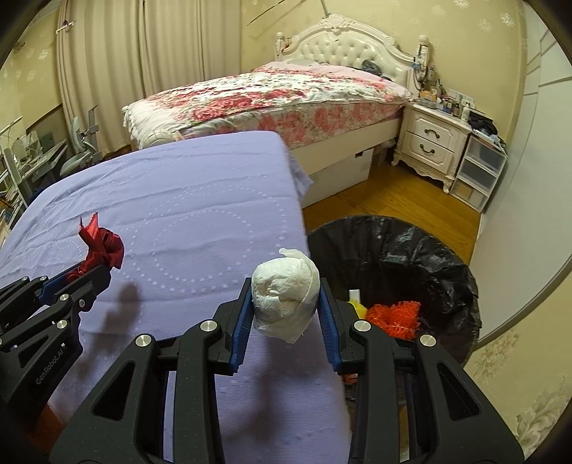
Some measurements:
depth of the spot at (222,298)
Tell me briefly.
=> About 15.1 cm from the camera.
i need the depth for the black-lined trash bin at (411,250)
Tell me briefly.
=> About 30.0 cm.
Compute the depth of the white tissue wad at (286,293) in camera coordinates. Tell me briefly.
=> That's 9.5 cm.
